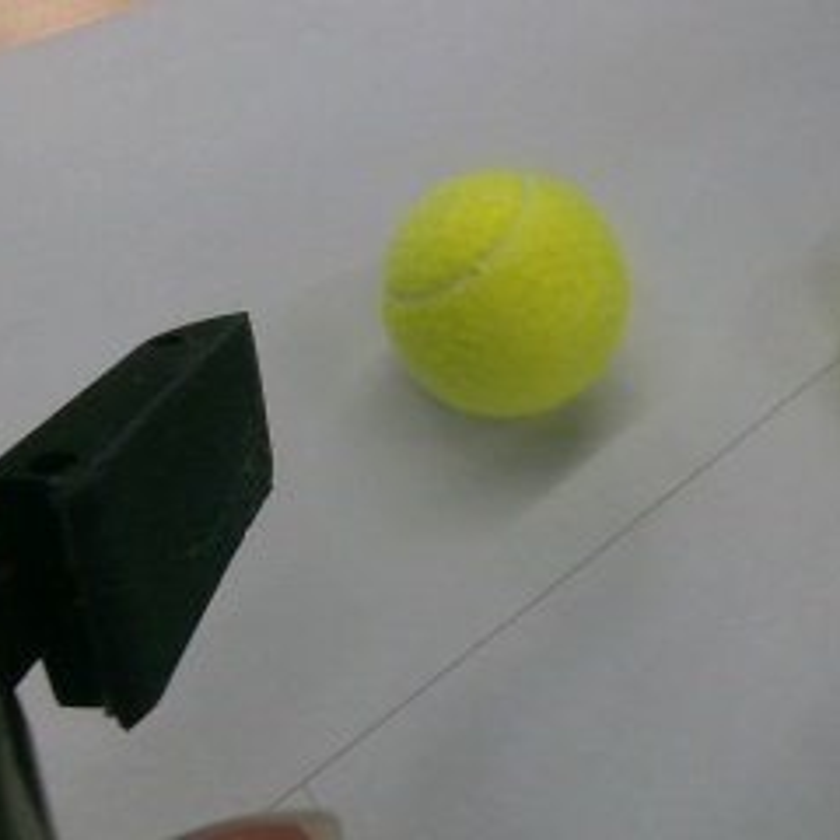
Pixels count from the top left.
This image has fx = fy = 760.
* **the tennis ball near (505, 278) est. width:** 6.2 cm
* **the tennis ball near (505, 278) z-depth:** 17.7 cm
